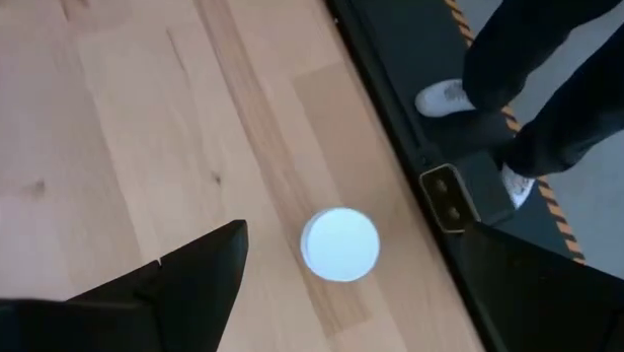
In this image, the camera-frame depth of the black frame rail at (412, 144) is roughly 23.6 centimeters.
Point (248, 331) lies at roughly 21.4 centimeters from the camera.
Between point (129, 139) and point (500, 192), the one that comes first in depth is point (500, 192).
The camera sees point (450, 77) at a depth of 25.6 centimeters.
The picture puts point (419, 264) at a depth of 23.0 centimeters.
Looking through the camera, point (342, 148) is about 24.3 centimeters away.
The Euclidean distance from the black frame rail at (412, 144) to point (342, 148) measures 5.0 centimeters.
